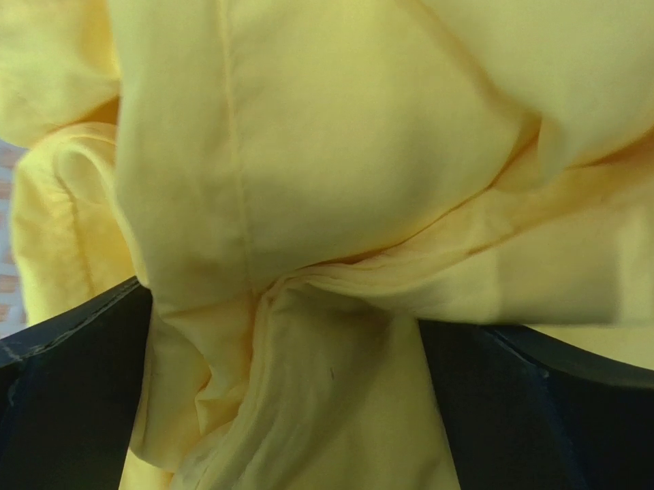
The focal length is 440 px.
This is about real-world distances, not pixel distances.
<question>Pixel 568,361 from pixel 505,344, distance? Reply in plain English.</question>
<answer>Measured in 3D, the distance from pixel 568,361 to pixel 505,344 is 0.5 in.</answer>
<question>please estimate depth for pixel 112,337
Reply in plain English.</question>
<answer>The camera sees pixel 112,337 at a depth of 4.2 in.</answer>
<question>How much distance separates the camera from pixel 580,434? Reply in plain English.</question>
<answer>The camera's distance to pixel 580,434 comes out to 2.8 in.</answer>
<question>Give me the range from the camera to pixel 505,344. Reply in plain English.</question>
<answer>The depth at pixel 505,344 is 3.8 in.</answer>
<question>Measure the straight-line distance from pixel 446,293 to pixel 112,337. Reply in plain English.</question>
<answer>The actual distance between pixel 446,293 and pixel 112,337 is close to 3.2 in.</answer>
